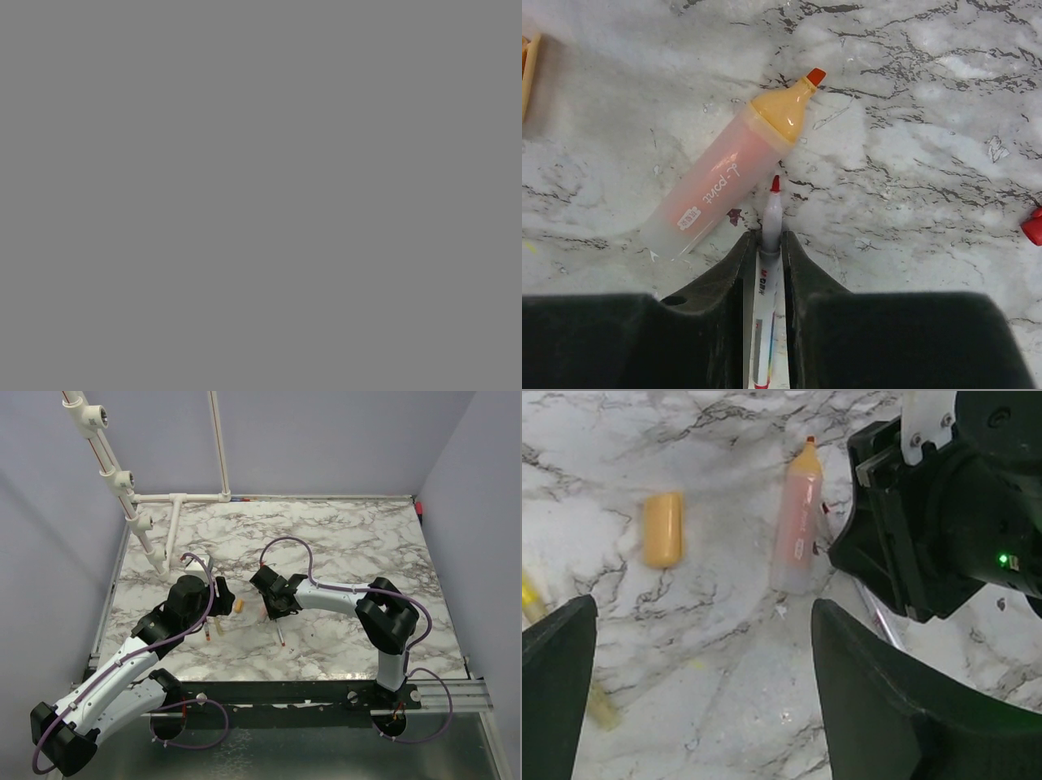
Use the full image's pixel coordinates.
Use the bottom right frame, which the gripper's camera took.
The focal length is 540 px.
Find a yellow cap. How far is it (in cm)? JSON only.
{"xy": [661, 530], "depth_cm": 30.2}
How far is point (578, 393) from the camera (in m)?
0.318
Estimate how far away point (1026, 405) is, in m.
0.135
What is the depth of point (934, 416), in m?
0.226
